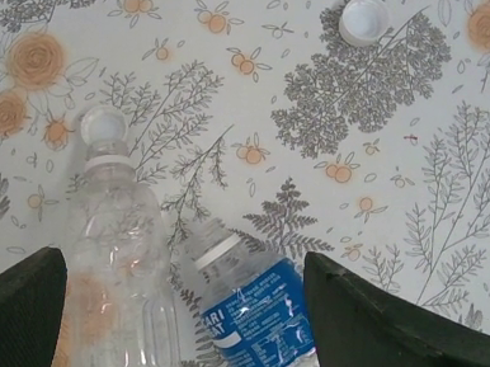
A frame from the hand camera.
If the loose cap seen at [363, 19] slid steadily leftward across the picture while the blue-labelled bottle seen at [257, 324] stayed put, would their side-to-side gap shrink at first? yes
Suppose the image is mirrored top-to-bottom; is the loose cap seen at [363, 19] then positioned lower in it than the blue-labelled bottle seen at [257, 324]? yes
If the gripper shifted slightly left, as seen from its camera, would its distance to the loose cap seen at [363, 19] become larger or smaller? larger
